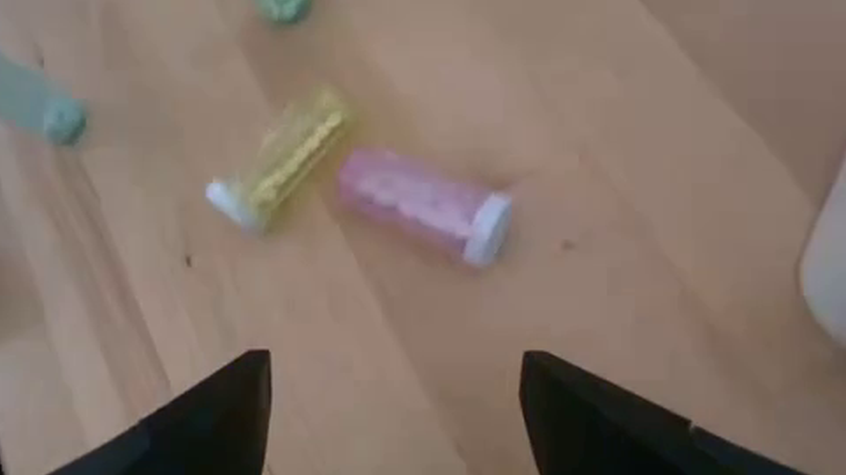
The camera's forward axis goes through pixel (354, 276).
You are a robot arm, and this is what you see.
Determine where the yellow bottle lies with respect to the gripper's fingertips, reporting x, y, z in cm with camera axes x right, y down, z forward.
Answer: (-2.7, -8.0, 12.5)
